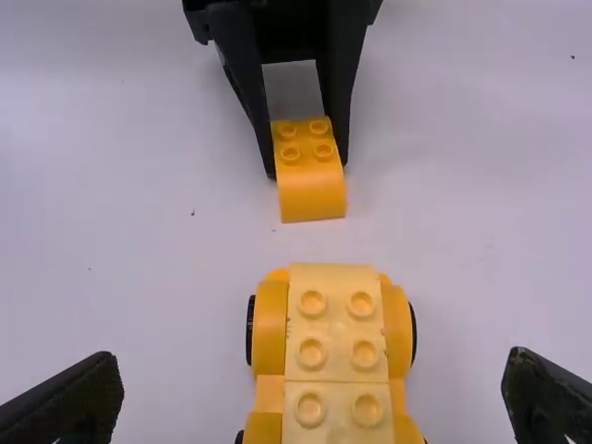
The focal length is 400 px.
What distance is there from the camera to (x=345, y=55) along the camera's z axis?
0.186m

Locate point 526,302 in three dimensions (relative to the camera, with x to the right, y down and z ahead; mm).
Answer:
(104, 36, 175)

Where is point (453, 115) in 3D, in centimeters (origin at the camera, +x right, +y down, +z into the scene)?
(9.8, -6.6, 24.5)

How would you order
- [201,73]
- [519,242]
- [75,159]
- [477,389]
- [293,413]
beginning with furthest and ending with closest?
[201,73] → [75,159] → [519,242] → [477,389] → [293,413]

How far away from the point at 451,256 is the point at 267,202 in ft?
0.308

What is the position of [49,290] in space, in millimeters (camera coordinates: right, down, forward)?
(-108, 30, 176)

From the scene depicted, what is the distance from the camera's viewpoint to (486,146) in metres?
0.230

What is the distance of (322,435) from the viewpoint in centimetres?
11.0

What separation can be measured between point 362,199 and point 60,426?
0.529 feet

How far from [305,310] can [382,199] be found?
9.9 cm

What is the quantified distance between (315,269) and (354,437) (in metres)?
0.055

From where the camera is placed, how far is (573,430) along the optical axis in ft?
0.225

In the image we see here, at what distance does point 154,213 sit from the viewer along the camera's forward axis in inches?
7.85

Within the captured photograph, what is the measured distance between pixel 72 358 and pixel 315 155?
13.4 centimetres

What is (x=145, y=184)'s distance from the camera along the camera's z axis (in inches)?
8.26

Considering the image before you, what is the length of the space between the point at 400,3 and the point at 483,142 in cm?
15.8

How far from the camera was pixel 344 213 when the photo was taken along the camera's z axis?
0.648ft

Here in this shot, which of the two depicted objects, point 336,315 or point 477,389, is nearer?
point 336,315

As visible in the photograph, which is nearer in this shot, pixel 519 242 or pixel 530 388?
pixel 530 388

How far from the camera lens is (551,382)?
74 mm

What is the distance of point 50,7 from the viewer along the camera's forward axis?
305 mm

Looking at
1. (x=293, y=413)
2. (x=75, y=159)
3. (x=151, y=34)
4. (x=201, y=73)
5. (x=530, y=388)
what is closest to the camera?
(x=530, y=388)

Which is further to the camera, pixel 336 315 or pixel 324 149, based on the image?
pixel 324 149
